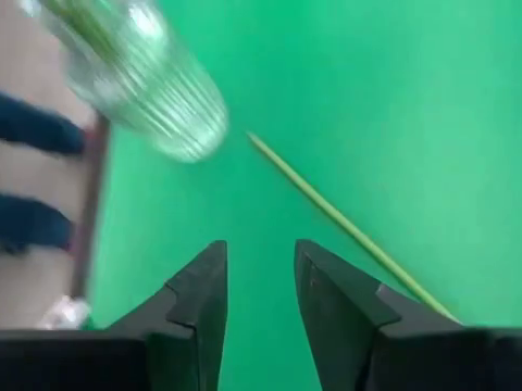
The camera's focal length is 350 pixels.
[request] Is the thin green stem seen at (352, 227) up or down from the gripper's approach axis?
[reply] Shift down.
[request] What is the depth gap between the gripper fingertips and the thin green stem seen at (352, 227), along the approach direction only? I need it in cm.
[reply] Around 9.2cm forward.
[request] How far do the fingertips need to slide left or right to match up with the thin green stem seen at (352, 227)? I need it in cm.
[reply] Maybe 6.1cm to the right.
